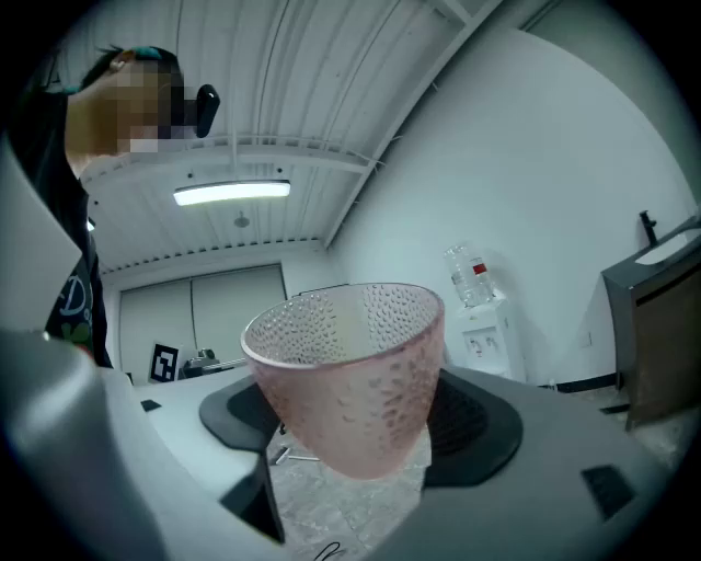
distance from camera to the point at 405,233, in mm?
The point at 405,233 sits about 1732 millimetres away.
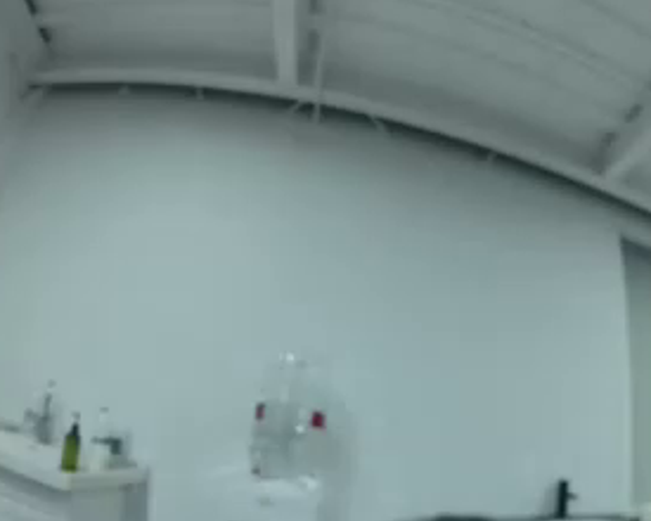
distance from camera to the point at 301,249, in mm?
The point at 301,249 sits about 1773 millimetres away.
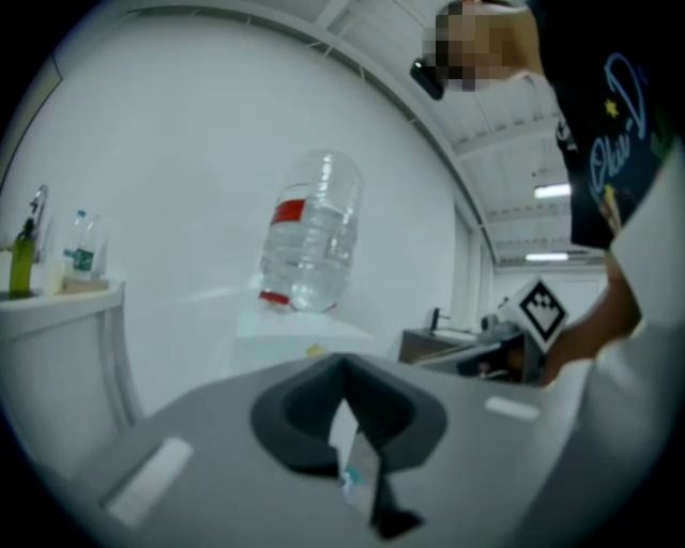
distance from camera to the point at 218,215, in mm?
The point at 218,215 sits about 454 millimetres away.
